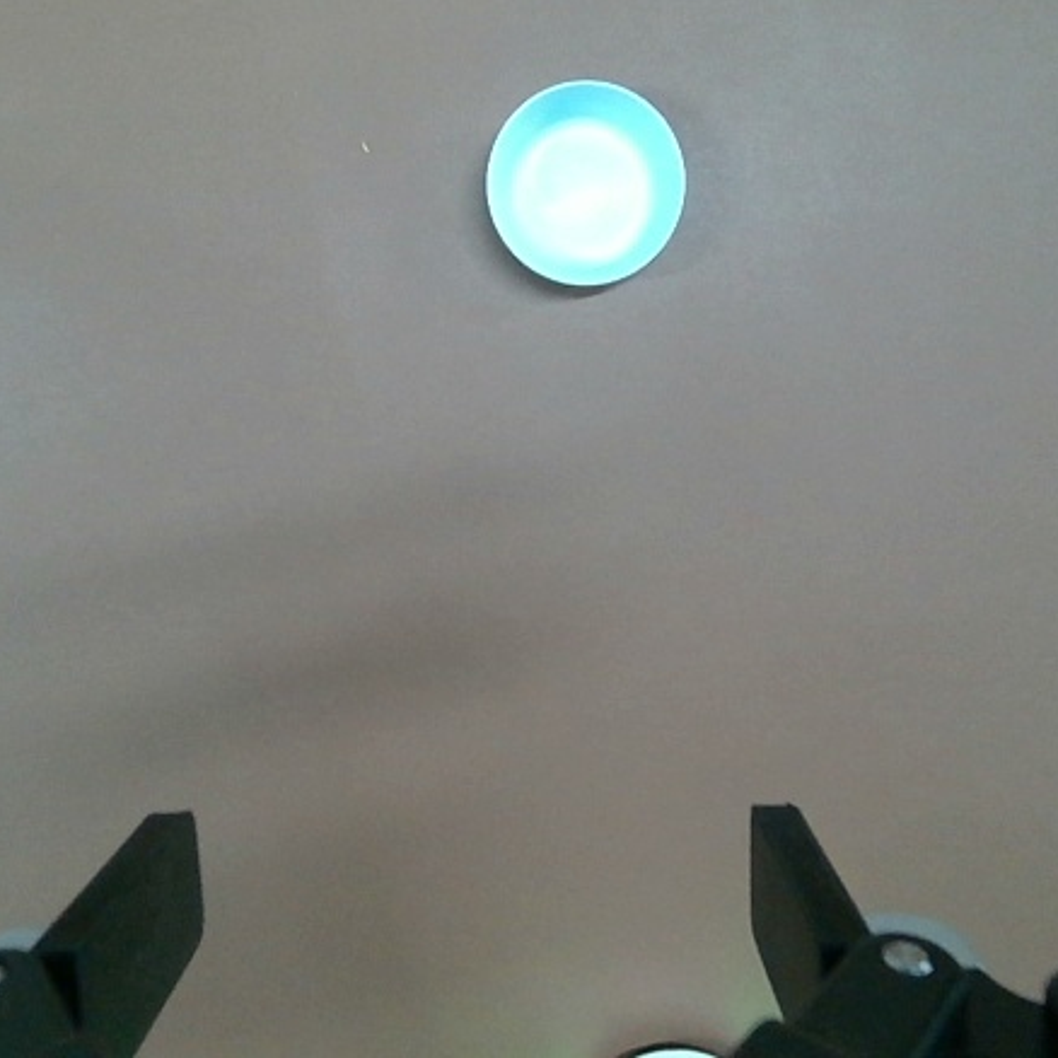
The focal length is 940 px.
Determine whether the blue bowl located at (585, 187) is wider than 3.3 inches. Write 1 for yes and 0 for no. 1
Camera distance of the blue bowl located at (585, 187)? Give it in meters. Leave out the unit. 0.600
